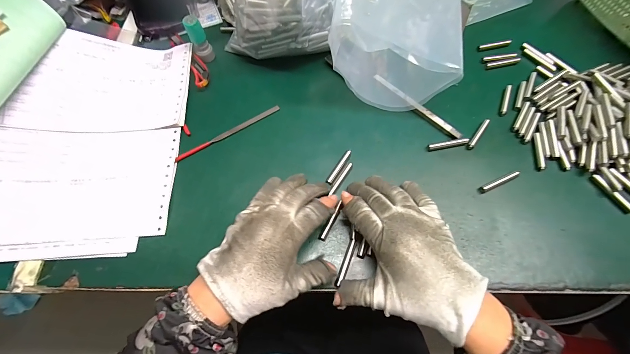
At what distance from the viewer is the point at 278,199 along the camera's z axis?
28.1 cm

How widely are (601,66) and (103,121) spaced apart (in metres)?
0.674

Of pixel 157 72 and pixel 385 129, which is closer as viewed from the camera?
pixel 385 129

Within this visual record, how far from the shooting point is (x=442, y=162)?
0.329 metres

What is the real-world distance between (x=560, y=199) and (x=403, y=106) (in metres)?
0.202

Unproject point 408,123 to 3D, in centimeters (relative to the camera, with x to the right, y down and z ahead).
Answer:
(11.8, -6.8, 34.8)

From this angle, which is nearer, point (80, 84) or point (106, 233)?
point (106, 233)

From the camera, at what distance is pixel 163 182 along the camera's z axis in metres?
0.320

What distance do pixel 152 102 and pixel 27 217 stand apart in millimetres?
189

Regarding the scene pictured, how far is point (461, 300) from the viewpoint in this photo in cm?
20.8

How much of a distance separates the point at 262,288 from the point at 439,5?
37.3cm

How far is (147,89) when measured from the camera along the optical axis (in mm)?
384

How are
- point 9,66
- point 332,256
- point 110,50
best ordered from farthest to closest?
point 110,50 → point 9,66 → point 332,256

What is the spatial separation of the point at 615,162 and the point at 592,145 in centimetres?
2.9

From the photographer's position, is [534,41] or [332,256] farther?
[534,41]

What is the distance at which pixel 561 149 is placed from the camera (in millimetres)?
322

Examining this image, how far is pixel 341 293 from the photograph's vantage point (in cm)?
24.3

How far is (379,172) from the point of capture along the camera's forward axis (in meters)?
0.326

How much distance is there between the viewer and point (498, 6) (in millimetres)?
440

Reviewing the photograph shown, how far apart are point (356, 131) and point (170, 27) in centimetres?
33.6

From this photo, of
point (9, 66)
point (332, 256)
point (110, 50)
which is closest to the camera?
point (332, 256)

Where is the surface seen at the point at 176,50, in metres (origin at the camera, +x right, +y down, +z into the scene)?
(-0.202, -0.185, 0.404)

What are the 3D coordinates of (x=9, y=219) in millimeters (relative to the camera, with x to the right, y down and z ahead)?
(-340, 47, 307)
